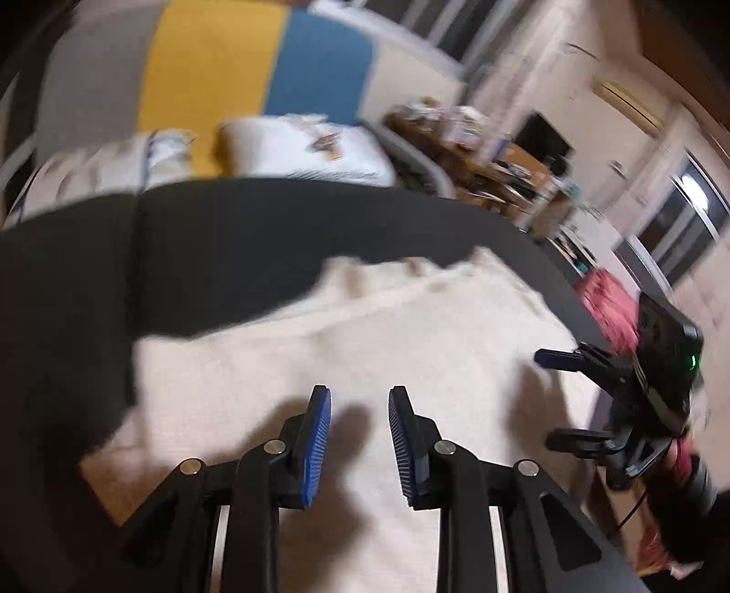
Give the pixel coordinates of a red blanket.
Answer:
[607,301]

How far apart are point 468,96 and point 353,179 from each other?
1.238m

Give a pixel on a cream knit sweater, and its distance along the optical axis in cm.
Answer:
(374, 347), 18.6 cm

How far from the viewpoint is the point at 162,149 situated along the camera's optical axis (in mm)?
428

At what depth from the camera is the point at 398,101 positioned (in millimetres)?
1099

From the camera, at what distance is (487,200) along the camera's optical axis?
1263 mm

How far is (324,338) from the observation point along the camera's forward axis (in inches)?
6.95

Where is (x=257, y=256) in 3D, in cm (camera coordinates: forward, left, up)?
(24.3, 9.3, 5.7)

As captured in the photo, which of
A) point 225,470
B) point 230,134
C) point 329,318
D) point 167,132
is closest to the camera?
point 225,470

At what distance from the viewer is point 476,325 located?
24.2cm

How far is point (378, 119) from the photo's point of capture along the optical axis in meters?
1.152

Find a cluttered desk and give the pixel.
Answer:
(479, 151)

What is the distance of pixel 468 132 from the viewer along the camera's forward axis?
1127 millimetres

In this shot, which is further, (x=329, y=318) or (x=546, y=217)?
(x=546, y=217)

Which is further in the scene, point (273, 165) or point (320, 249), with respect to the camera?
point (273, 165)

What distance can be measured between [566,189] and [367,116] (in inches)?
89.22

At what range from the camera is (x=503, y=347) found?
23.8 cm

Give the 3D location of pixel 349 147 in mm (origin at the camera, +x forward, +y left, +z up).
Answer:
(725, 28, 509)

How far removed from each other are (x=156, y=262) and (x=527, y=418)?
33.9cm

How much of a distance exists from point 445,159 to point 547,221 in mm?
1958
